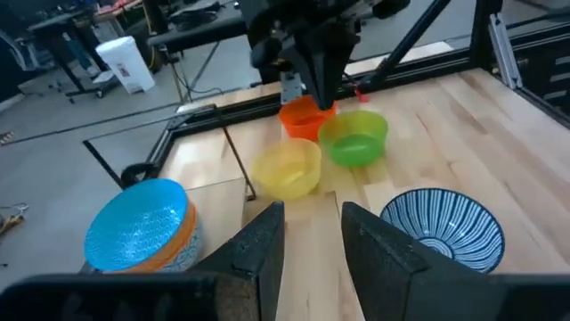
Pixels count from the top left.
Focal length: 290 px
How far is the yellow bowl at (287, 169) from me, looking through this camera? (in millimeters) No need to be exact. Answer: Somewhere near 530 millimetres.
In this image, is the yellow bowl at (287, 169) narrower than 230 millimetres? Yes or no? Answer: yes
